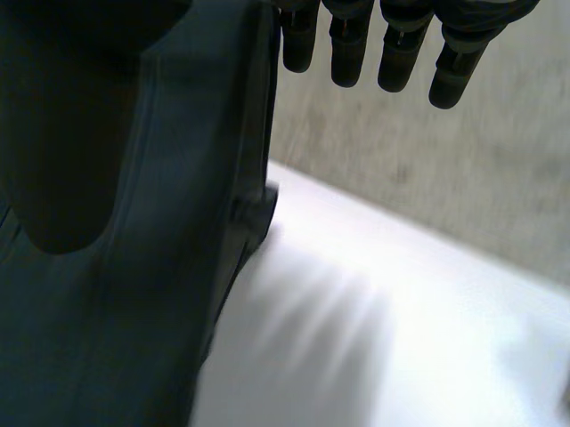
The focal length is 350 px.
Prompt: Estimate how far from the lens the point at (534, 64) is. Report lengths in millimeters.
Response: 478 mm

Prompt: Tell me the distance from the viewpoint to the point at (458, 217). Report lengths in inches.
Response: 22.4 in

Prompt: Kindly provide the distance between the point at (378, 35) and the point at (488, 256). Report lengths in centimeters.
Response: 39.7 cm

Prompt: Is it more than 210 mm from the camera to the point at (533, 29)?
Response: yes

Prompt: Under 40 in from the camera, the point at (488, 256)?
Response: yes

